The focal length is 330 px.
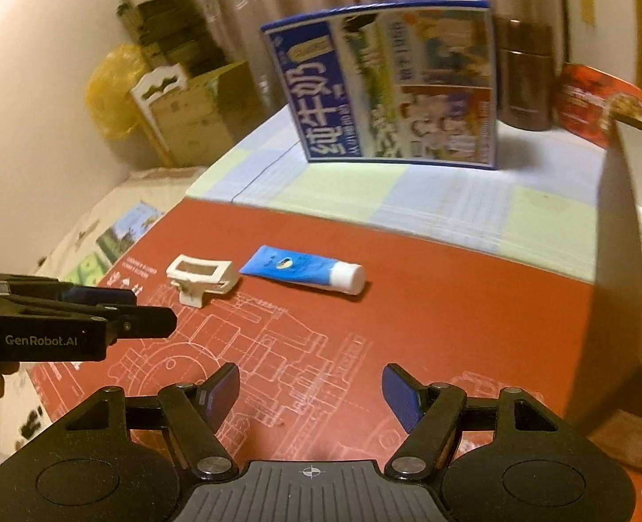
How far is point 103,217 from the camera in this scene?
1.290m

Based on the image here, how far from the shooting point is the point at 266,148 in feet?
1.890

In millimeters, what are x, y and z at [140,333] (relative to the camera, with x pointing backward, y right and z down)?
(-162, -100, 39)

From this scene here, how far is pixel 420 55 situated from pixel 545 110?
0.278 meters

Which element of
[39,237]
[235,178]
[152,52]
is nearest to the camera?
[235,178]

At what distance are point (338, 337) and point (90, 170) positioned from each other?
5.580 feet

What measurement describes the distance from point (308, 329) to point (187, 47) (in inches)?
77.19

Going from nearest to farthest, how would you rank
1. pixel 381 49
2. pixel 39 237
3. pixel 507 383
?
1. pixel 507 383
2. pixel 381 49
3. pixel 39 237

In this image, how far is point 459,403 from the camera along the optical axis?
0.265 feet

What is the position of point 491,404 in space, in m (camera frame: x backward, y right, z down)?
(-0.080, 0.049, 0.040)

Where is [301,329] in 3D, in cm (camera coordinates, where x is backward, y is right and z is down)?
(-29.0, -1.8, 6.0)

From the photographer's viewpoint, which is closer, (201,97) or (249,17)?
(201,97)

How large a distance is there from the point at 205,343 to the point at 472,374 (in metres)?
0.240

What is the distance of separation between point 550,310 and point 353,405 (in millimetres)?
189

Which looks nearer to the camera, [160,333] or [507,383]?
[160,333]

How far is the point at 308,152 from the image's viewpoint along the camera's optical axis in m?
0.482

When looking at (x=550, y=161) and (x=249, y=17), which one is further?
(x=249, y=17)

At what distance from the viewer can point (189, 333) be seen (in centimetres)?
31.5

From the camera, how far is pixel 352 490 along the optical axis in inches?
1.91

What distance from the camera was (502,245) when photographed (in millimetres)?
301

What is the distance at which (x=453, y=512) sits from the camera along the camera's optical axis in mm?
40

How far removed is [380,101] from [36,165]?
63.45 inches

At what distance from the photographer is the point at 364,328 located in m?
0.276
